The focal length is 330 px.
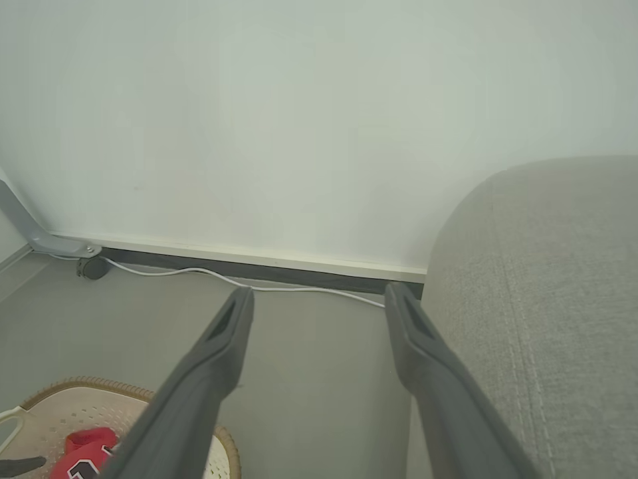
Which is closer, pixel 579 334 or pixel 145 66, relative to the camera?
pixel 579 334

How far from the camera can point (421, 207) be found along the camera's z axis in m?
0.525

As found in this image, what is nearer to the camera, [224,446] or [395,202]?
[224,446]

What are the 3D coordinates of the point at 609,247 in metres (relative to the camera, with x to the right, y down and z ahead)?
(0.159, 0.004, 0.177)

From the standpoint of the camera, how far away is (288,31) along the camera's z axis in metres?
0.425

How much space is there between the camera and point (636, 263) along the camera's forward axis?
0.162 meters

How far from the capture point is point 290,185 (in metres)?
0.565

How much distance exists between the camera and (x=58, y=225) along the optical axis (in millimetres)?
819

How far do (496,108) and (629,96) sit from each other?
13.9 cm

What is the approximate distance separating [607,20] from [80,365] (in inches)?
35.55

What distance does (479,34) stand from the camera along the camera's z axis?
0.376m

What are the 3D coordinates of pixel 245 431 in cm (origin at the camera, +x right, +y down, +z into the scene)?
(-10.8, 27.9, 45.1)

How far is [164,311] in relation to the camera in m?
0.670

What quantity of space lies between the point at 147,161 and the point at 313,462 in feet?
1.900

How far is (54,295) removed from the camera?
74.9 centimetres

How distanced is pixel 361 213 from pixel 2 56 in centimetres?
68.2

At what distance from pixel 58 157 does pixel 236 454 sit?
706mm

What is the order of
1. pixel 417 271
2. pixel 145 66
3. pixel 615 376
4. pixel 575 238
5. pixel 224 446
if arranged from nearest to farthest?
pixel 615 376, pixel 575 238, pixel 224 446, pixel 145 66, pixel 417 271

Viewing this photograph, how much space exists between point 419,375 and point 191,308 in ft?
2.194

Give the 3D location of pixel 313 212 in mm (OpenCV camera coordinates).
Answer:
(-13, -48, 587)

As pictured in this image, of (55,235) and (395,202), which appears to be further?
(55,235)

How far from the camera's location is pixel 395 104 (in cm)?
44.3

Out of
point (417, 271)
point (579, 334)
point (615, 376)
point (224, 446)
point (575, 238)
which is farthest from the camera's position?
point (417, 271)
